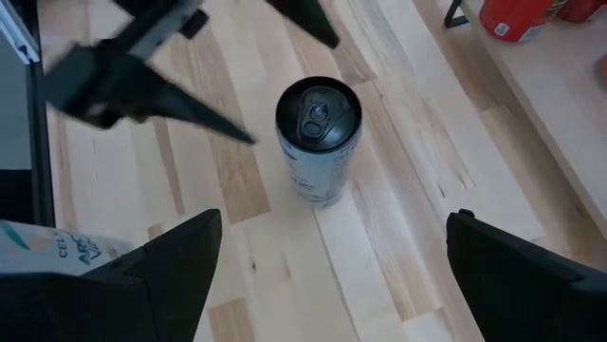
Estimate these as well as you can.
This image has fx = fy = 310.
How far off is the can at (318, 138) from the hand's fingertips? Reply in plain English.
The can at (318, 138) is located 8.5 cm from the end effector's fingertips.
